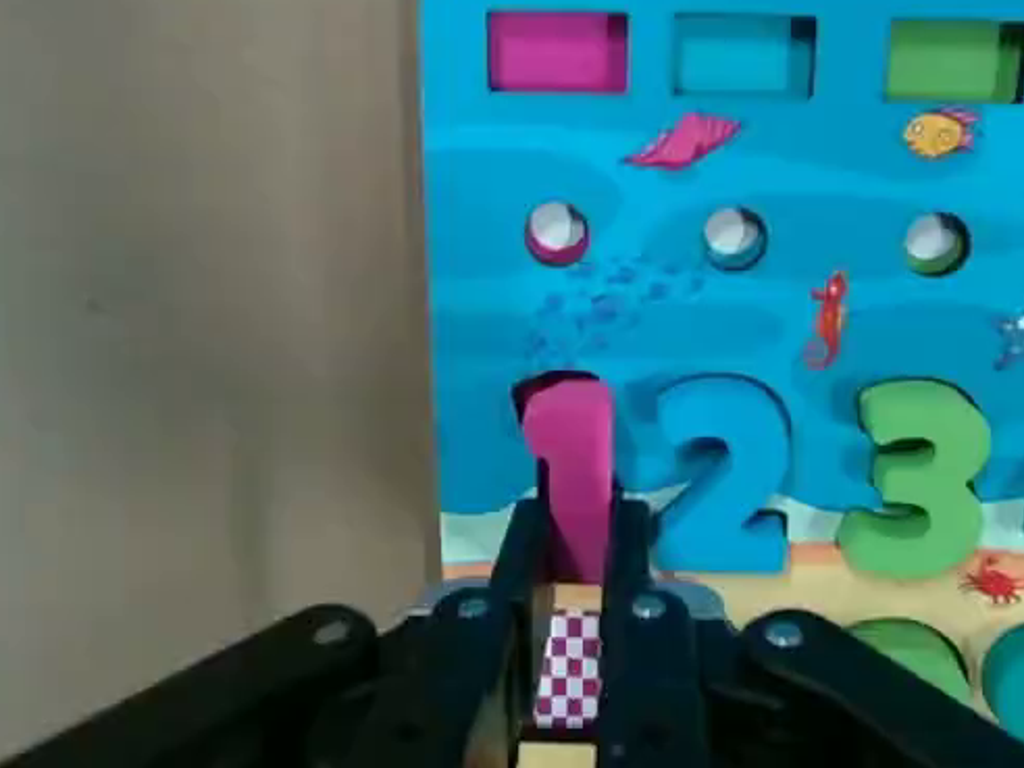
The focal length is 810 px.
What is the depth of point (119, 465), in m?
0.169
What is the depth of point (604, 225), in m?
0.149
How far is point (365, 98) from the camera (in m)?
0.150
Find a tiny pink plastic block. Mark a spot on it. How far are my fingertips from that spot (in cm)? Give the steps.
Where the fingertips would meet: pixel (585, 544), depth ≈ 15.6 cm
Tiny pink plastic block: pixel (544, 50), depth ≈ 14.4 cm
Forward = object depth - fingertip depth = 14.4 - 15.6 = -1.2 cm
Right of the fingertips ≈ -0.7 cm
Down from the fingertips ≈ -9.2 cm
Straight-line distance = √(forward² + right² + down²) = √((-1.2)² + (-0.7)² + (-9.2)²) = 9.3 cm
